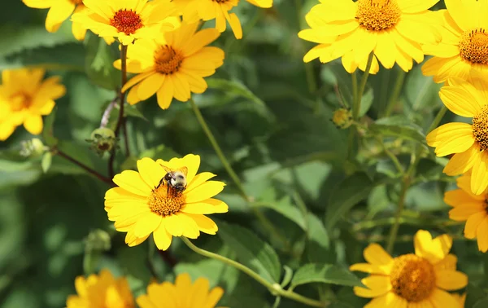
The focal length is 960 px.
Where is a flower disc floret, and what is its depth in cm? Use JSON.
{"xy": [412, 278], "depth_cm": 49.2}
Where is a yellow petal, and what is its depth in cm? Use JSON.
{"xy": [451, 138], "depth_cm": 45.4}
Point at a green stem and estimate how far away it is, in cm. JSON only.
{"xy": [235, 175], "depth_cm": 54.4}
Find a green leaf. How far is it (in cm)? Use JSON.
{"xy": [324, 275], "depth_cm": 49.1}
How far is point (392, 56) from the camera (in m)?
0.46
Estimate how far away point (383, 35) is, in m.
0.47
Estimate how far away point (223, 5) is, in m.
0.49
